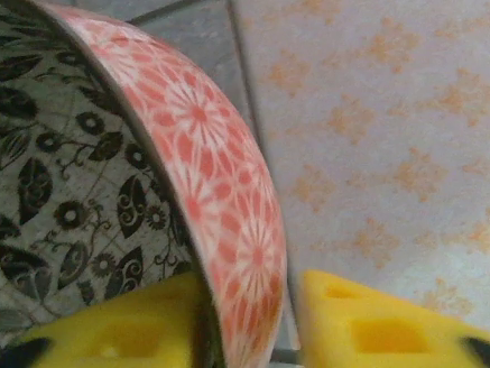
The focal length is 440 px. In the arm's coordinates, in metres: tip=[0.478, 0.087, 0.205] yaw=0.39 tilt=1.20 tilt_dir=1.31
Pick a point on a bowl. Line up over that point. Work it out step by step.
Bowl: pixel (194, 141)
Going straight down, the gripper lands at: (1, 293)
Error right in the picture ≈ -0.032 m, ignoring height (the point only appears right of the landing spot because of the viewpoint)
Error up in the picture ≈ 0.022 m
Picture right, in the arm's axes = (cos(yaw), sin(yaw)) = (cos(0.39), sin(0.39)) = (0.925, 0.380)
Picture up, in the arm's axes = (-sin(yaw), cos(yaw)) = (-0.380, 0.925)
Move = error right · picture right + error up · picture up = -0.032 · (0.925, 0.380) + 0.022 · (-0.380, 0.925) = (-0.038, 0.008) m
Target = tip + move = (0.478, 0.087) + (-0.038, 0.008) = (0.440, 0.095) m
Distance to move = √((-0.038)² + 0.008²) = 0.039 m
Lined up to begin with (within 0.02 m)? 0.039 ≥ 0.02, so no
